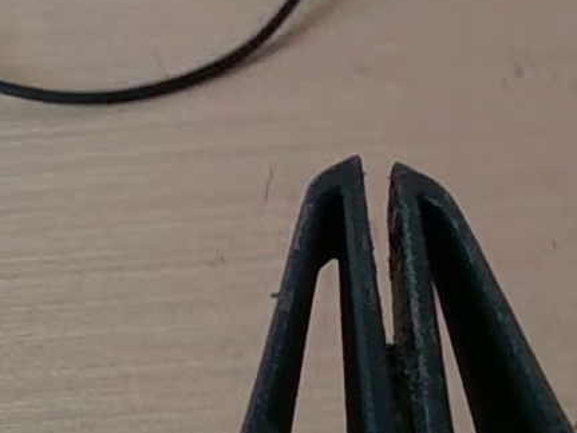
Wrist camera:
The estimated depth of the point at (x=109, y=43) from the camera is 397 mm.
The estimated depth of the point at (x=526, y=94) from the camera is 364 mm.
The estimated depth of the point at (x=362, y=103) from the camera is 365 mm.
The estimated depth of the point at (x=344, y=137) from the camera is 354 mm.
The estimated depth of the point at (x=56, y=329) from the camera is 305 mm.
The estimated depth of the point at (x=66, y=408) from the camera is 285 mm.
